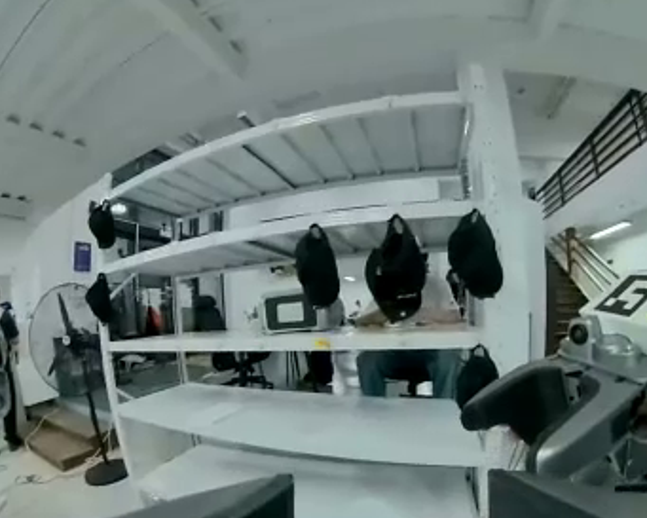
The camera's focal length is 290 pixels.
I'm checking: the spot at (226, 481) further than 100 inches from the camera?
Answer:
No
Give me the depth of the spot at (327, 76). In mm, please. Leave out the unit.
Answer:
1844
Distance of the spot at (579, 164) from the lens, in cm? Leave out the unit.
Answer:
360
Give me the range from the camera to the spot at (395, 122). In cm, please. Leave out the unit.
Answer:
111
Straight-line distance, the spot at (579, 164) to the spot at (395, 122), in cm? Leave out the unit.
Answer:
465
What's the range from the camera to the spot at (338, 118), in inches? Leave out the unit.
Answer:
43
